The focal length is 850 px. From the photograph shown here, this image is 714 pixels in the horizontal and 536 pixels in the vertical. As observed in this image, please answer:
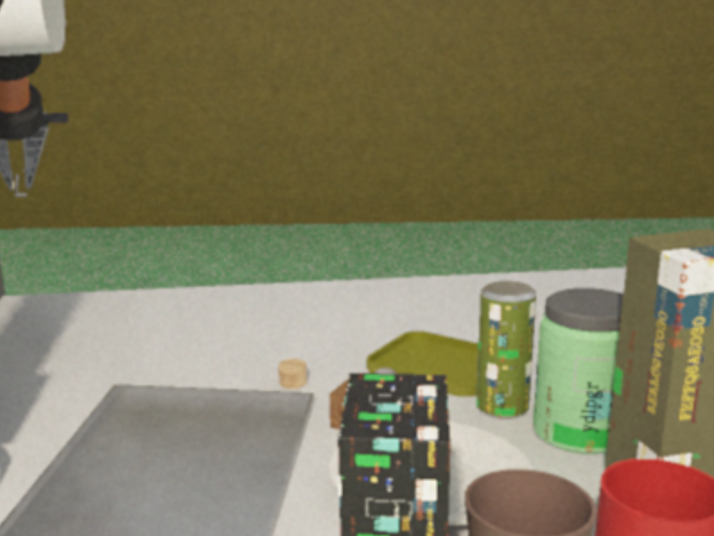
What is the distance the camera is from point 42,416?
0.893 m

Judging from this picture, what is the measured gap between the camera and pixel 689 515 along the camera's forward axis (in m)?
0.654

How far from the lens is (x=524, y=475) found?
2.005 feet

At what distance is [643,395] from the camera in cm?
72.3

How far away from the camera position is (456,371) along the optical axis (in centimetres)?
99.1

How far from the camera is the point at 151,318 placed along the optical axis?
1173 millimetres

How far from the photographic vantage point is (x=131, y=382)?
97.4cm

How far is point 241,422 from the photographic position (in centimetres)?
87.6
